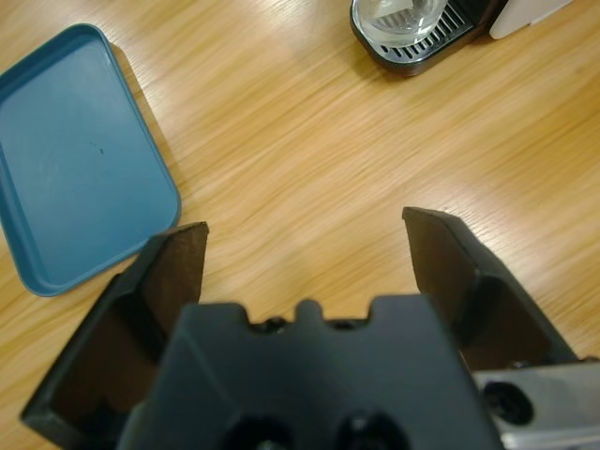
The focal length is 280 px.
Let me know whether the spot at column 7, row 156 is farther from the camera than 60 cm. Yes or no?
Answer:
no
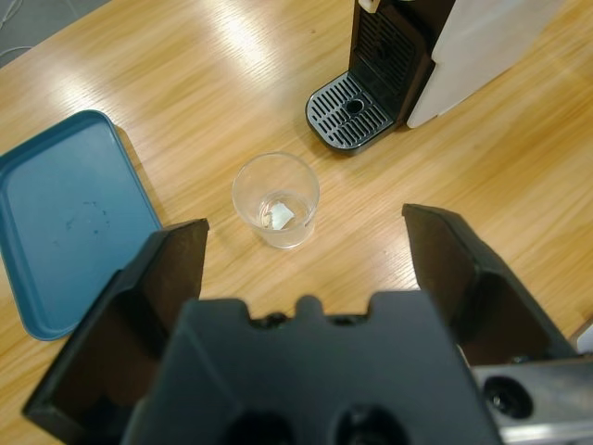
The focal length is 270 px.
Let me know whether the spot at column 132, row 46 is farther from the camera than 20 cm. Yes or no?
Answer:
yes
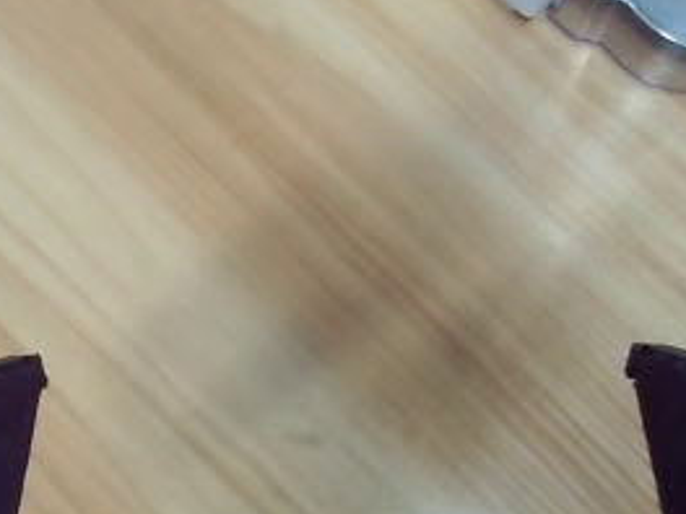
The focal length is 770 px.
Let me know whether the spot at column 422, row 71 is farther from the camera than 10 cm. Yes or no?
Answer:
yes
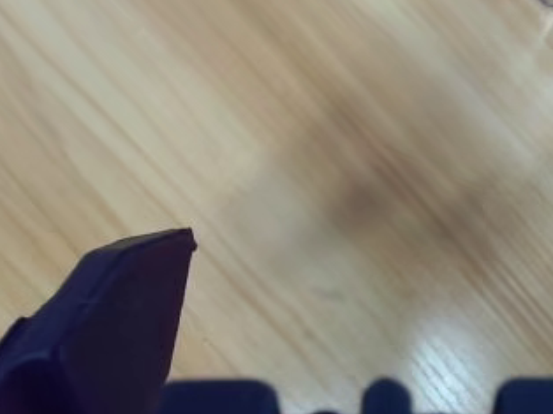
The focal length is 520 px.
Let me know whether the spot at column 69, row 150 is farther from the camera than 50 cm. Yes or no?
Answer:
no
